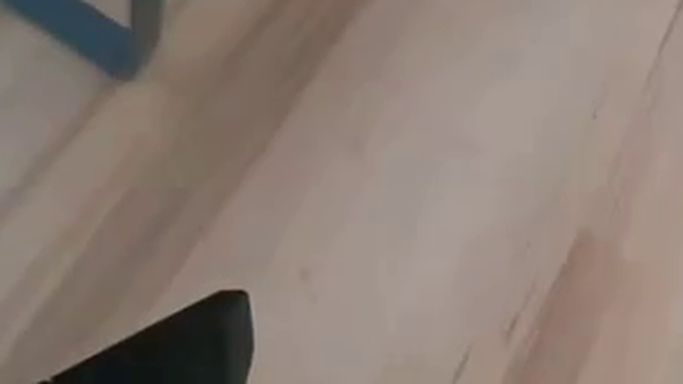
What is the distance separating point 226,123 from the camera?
238 millimetres

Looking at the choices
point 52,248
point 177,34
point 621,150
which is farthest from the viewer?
point 621,150

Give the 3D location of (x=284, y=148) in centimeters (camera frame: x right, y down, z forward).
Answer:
(-1.8, -1.4, 24.1)

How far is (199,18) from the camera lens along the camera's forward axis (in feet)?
0.81

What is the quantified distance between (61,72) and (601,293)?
19.5cm

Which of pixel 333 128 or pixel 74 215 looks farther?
pixel 333 128

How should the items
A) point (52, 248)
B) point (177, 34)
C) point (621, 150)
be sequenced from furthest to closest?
point (621, 150), point (177, 34), point (52, 248)

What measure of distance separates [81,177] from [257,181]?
52 mm

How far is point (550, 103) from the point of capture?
0.27 meters

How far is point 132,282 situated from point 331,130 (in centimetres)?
7.9

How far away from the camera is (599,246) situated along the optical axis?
260 mm

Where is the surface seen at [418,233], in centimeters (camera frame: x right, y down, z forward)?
(2.7, 1.4, 24.4)

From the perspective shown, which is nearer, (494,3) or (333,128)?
(333,128)

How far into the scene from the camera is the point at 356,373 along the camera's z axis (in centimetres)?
22.6

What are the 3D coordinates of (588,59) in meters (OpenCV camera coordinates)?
(0.100, -0.053, 0.283)

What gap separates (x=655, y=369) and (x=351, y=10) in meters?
0.17

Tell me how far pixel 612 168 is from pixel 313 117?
11.8 cm

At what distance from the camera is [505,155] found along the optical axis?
0.856 feet

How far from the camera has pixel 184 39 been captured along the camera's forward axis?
0.796 feet

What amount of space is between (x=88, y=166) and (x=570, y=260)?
16.4cm

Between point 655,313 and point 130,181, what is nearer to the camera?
point 130,181

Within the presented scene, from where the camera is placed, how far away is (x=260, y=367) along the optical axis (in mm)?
220

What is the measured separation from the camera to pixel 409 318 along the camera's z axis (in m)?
0.23
